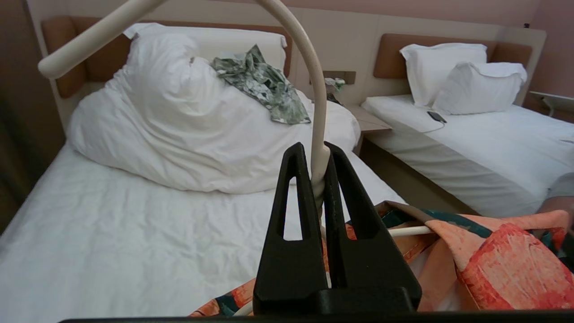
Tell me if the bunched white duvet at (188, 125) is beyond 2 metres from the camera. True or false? False
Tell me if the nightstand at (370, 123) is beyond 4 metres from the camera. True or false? False
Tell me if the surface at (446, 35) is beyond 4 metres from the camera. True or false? False
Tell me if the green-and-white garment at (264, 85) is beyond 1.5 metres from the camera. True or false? False
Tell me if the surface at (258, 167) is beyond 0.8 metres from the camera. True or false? True
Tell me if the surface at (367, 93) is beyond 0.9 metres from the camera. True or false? True
